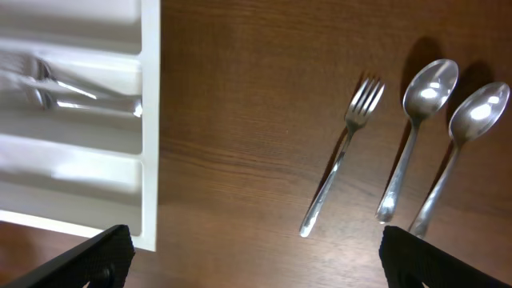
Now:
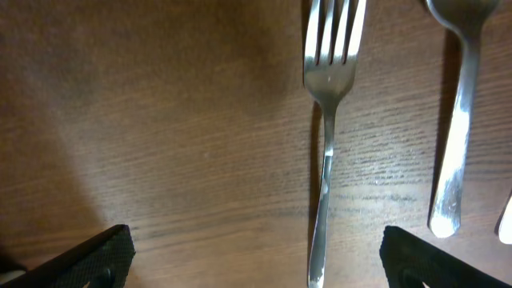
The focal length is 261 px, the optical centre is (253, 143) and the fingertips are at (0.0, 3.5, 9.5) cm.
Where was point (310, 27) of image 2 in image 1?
[356, 96]
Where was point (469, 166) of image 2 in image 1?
[402, 186]
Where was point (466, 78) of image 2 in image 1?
[409, 143]
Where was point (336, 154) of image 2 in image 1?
[346, 155]
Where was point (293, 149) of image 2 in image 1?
[327, 145]
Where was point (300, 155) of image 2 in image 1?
[329, 149]
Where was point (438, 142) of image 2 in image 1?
[392, 169]
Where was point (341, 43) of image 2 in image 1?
[365, 107]
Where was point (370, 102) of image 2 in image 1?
[369, 136]
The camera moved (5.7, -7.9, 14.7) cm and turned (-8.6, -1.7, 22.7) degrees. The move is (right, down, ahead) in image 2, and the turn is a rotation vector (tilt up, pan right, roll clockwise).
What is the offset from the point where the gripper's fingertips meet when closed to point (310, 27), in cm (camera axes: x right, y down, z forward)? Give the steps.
In image 1: (356, 96)
Lens distortion: small
Corrected for the turn = (356, 96) rotated by (8.6, 1.7, -22.7) degrees = (335, 14)
Disparity in x = 335 - 310 = 25 px
Pixels from centre = 335 - 253 = 82 px
Depth = (focal length × move right - pixels from centre × move ahead) / disparity = (261 × 5.7 - 82 × 14.7) / 25 = (1487.7 - 1205.4) / 25 = 282.3 / 25 = 11.3 cm
Right of the camera = (x - centre x) × depth / focal length = (310 - 253) × 11.3 / 261 = 2.5 cm
Down from the camera = (y - centre y) × depth / focal length = (27 - 143) × 11.3 / 261 = -5.0 cm
Offset = (right, down, depth) - fingertips = (2.5, -5.0, 11.3) - (0.0, 3.5, 9.5) = (2.5, -8.5, 1.8) cm
Between the fingers? no
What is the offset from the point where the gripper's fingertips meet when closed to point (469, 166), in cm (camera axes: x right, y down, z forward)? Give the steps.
In image 1: (402, 186)
Lens distortion: small
Corrected for the turn = (402, 186) rotated by (8.6, 1.7, -22.7) degrees = (410, 84)
Disparity in y = 84 - 166 = -82 px
Pixels from centre = 84 - 143 = -59 px
Depth = (focal length × move down - pixels from centre × move ahead) / disparity = (261 × (-7.9) - (-59) × 14.7) / (-82) = (-2061.9 - (-867.3)) / (-82) = -1194.6 / (-82) = 14.6 cm
Right of the camera ≈ 12.3 cm
Down from the camera ≈ 1.3 cm
Offset = (right, down, depth) - fingertips = (12.3, 1.3, 14.6) - (0.0, 3.5, 9.5) = (12.3, -2.2, 5.1) cm
Between the fingers? no
